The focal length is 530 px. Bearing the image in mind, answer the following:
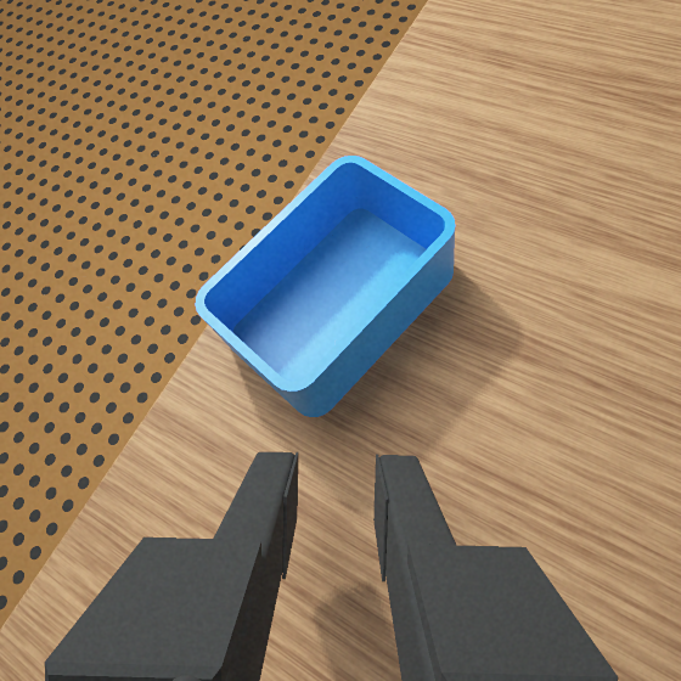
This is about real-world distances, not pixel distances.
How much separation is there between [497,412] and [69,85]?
4.871ft

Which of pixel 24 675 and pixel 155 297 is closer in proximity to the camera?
pixel 24 675

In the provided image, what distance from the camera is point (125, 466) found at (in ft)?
0.705

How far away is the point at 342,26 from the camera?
1230mm

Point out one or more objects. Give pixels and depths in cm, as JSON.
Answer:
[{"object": "tray", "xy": [331, 282], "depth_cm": 22.9}]

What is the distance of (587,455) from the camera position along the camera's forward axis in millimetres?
186

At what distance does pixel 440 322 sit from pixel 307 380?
0.066 metres

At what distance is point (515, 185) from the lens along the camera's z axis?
236mm

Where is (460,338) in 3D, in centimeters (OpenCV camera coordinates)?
(4.8, -0.1, 21.2)

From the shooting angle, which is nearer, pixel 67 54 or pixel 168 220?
pixel 168 220

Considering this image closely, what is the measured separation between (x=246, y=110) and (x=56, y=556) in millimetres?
1140

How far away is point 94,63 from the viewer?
133.4cm

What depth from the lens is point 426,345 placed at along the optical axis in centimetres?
21.3

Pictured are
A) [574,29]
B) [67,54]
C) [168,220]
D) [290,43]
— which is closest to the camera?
[574,29]

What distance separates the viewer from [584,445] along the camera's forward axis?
0.617 feet

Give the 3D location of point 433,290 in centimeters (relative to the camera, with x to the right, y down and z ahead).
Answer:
(3.7, -2.0, 21.3)

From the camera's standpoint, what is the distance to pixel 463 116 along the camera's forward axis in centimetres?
25.7

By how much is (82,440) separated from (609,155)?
3.035 feet
